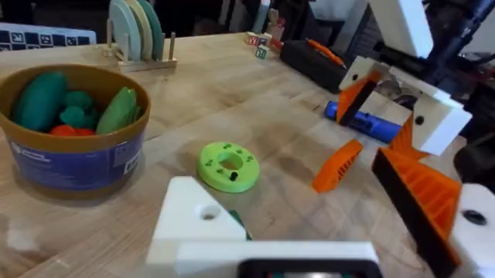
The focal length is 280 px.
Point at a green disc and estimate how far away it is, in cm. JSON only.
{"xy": [227, 163], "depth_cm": 42.6}
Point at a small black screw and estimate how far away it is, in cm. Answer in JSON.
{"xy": [420, 119], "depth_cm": 32.3}
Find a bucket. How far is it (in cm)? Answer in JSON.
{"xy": [76, 167], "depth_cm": 26.5}
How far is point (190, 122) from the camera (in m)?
0.48
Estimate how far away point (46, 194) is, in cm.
29.7
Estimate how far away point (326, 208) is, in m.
0.41
